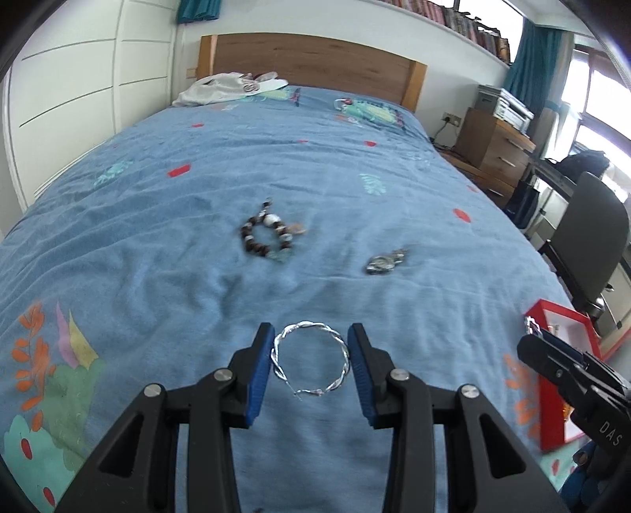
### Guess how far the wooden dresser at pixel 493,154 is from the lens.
Estimated at 120.1 centimetres.

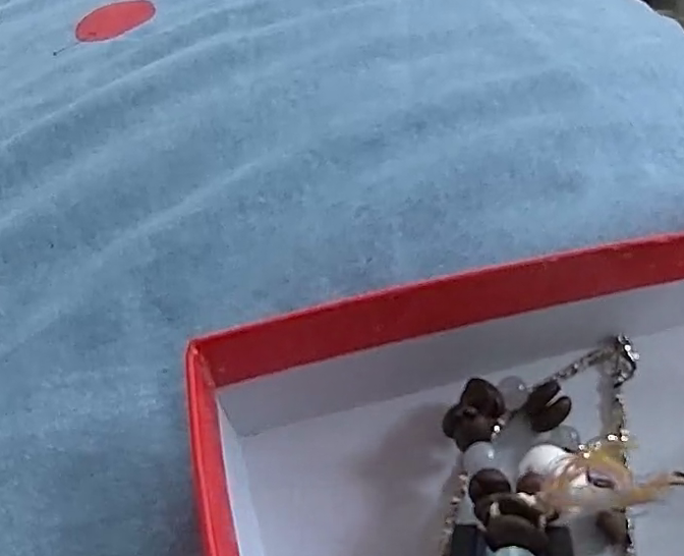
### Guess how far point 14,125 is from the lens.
Estimated at 23.2 centimetres.

